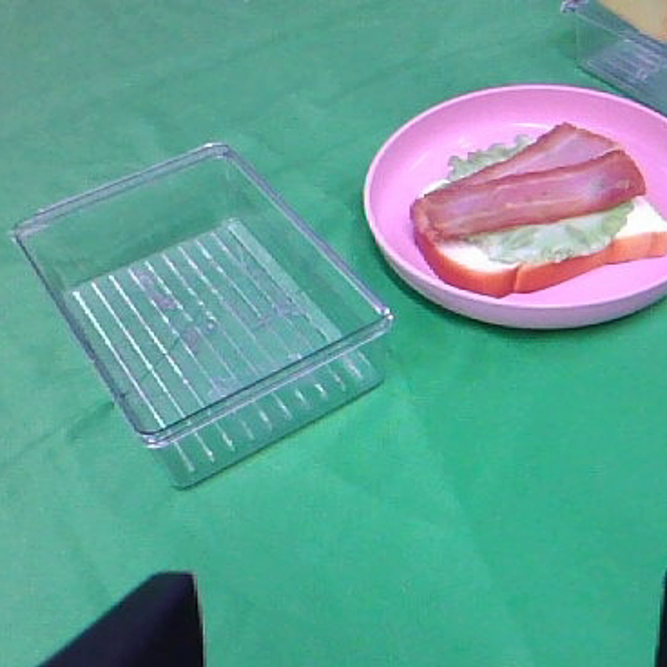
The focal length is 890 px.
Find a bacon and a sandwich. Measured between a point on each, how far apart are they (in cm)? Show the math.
Bacon: pixel (600, 182), depth ≈ 52.2 cm
Sandwich: pixel (524, 216), depth ≈ 51.1 cm
Difference across the image ≈ 5.0 cm
Depth difference = 52.2 - 51.1 = 1.1 cm
Distance = √(difference across the image² + depth difference²) = √(5.0² + 1.1²) = 5.1 cm
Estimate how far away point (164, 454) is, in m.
0.409
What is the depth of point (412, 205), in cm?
53.0
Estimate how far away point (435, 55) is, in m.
0.689
